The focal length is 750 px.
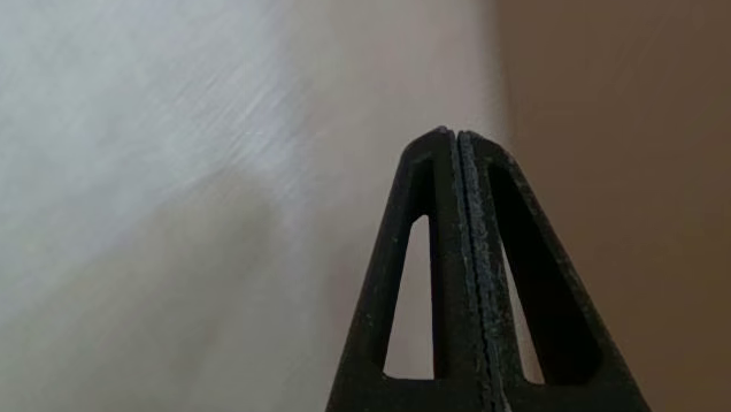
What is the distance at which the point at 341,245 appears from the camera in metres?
0.202

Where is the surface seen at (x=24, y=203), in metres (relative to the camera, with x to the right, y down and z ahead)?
(-0.072, -0.001, 0.160)

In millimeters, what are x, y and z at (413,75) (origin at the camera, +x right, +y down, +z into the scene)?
(14, -39, 220)

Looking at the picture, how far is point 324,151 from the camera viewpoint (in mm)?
202

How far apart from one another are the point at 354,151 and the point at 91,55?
0.236 ft

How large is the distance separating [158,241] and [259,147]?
35 mm

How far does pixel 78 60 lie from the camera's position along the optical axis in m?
0.169

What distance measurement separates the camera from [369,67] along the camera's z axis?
0.691ft

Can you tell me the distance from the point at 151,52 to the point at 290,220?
2.12 inches

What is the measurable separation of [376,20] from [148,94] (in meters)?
0.070

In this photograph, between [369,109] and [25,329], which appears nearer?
[25,329]

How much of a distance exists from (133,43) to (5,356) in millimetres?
75

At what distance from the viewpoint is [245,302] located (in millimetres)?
187

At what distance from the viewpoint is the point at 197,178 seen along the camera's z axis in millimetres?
182

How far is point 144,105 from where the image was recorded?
17.6 centimetres

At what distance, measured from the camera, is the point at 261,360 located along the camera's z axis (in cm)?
18.8

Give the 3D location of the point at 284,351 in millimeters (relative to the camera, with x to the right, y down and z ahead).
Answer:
(-20, 37, 191)

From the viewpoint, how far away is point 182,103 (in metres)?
0.182

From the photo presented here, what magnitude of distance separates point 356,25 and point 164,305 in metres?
0.092
